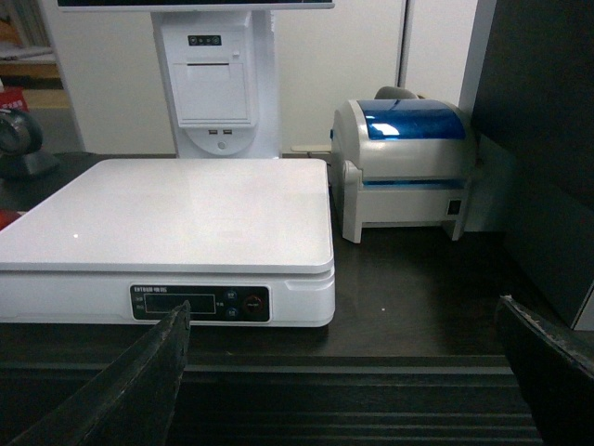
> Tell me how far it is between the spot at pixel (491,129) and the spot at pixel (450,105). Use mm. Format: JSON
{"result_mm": 102}
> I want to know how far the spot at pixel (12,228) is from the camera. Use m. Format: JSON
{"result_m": 0.401}
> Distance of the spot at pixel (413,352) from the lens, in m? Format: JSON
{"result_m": 0.369}
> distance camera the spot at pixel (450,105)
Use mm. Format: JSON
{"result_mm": 527}
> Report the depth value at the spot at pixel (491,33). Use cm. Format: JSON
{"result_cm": 43.3}
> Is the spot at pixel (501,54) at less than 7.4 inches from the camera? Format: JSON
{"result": false}
